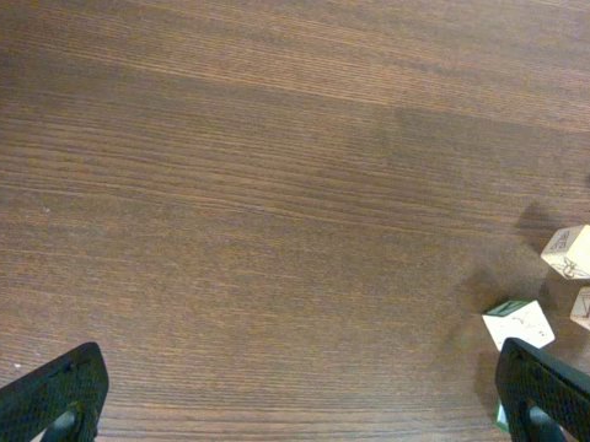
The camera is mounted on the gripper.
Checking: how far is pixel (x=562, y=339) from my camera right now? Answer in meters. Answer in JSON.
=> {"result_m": 0.310}
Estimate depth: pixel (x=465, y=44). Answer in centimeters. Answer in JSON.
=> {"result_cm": 34.9}
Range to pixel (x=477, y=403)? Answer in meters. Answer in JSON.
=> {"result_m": 0.296}
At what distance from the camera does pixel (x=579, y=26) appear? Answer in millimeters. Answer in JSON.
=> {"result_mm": 364}
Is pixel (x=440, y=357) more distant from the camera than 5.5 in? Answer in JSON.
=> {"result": true}
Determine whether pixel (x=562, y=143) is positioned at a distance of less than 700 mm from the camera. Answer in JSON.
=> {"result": true}
